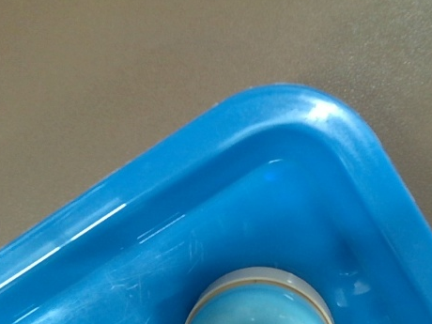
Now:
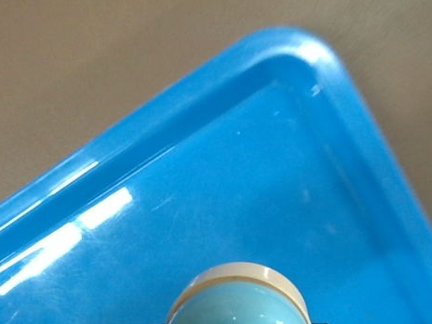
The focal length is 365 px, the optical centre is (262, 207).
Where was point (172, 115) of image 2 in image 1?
[118, 215]
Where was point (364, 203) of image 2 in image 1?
out of view
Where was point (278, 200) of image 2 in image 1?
hidden
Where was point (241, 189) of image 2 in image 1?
hidden
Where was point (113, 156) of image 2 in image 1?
[32, 271]
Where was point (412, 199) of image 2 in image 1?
out of view
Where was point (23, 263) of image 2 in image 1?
out of view
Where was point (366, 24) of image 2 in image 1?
[413, 76]
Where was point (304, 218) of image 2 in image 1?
out of view
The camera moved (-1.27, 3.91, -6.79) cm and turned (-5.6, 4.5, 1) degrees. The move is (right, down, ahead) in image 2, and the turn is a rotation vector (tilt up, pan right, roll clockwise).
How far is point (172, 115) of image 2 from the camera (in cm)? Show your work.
Same point in image 1: (118, 215)
Lens distortion: small
Without the rotation = (118, 215) rotated by (5.6, -4.5, -1) degrees = (83, 182)
Parallax in x = 83 - 172 = -89 px
Pixels from centre = 83 - 262 = -179 px
Depth = (focal length * move right - pixels from centre * move ahead) / parallax = (365 * (-1.27) - (-179) * (-6.79)) / (-89) = (-463.55 - 1215.41) / (-89) = -1678.96 / (-89) = 18.9 cm
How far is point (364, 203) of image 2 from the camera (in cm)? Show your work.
Same point in image 1: out of view, so can't triangulate
Depth by eye ≈ 22.5 cm
